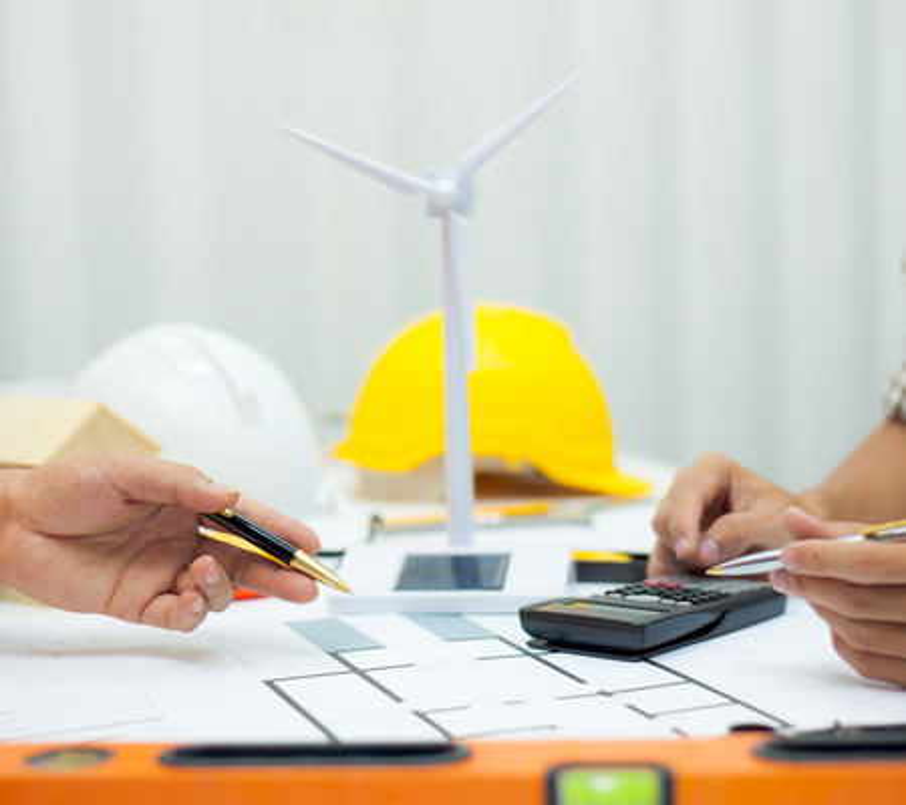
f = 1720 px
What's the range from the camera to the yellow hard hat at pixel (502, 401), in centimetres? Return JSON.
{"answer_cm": 141.8}
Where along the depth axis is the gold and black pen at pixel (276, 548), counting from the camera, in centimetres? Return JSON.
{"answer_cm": 94.2}
